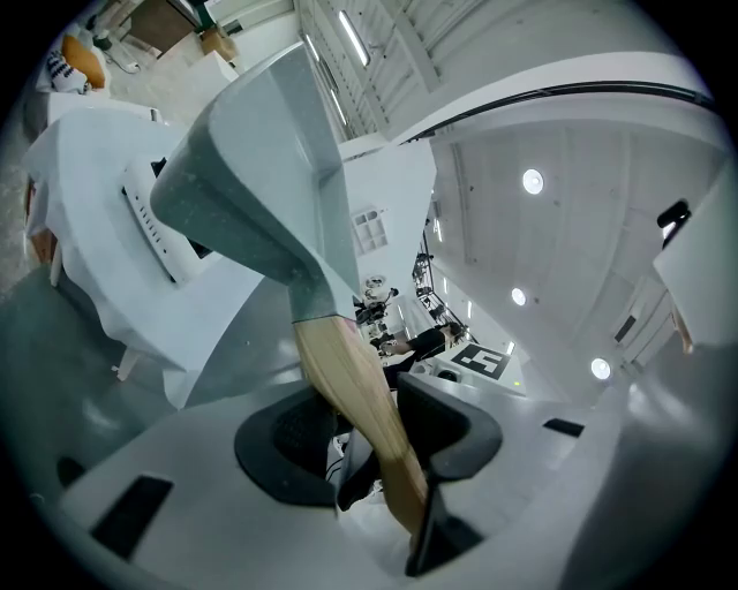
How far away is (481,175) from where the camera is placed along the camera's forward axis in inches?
177.23

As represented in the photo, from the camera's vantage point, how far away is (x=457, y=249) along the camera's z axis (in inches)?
299.06

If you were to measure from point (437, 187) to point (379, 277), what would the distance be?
5.608m

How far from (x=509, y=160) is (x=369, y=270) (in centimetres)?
505.0

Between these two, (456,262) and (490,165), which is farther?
(456,262)

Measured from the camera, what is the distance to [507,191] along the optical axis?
152.70 inches

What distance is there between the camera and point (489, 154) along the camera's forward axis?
12.338 feet

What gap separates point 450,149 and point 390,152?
385.1cm

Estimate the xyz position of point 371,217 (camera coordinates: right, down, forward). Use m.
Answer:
(0.100, -1.745, 3.821)

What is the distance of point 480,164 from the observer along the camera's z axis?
428.0 centimetres

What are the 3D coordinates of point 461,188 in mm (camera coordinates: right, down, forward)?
(3641, -4040, 5653)

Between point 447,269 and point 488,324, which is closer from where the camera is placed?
point 488,324

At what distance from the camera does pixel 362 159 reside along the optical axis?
322.9 cm

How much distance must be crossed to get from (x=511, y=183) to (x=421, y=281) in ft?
16.131

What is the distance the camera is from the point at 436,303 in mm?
7659

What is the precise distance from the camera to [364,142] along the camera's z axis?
97.39 inches

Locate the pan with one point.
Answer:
(253, 173)

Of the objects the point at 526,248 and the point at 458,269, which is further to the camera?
the point at 458,269
